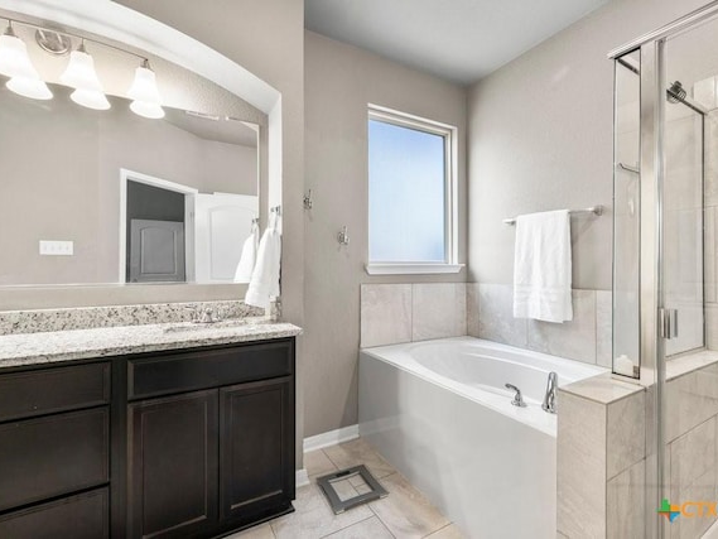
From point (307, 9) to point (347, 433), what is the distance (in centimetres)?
280

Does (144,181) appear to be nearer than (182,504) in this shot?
No

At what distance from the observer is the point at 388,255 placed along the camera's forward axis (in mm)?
2658

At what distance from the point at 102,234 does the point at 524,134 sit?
2.68m

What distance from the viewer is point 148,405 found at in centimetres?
133

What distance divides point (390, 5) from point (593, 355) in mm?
2436

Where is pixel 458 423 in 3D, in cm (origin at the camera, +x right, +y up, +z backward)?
(47, -72, -156)

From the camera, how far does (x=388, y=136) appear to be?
2.68m

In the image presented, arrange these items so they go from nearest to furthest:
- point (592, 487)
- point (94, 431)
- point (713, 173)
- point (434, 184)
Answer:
point (592, 487) < point (94, 431) < point (713, 173) < point (434, 184)

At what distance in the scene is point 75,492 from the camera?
1.22m

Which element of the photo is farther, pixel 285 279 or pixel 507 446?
pixel 285 279

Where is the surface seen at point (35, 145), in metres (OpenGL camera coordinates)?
(-1.46, 0.56, -1.57)

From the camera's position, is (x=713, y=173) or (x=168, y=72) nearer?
(x=713, y=173)

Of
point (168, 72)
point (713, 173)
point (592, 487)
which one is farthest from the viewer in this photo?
point (168, 72)

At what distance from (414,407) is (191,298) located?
1361 millimetres

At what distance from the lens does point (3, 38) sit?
1479 millimetres

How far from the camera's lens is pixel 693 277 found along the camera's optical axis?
141cm

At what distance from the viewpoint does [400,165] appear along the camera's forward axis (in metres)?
2.74

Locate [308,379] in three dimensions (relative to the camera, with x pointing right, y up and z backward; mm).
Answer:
(-335, -740, -2278)

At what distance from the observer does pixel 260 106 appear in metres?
2.05

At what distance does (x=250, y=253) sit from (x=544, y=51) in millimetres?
2374

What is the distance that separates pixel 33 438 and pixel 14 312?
0.65 m

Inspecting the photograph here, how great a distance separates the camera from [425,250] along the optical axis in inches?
112
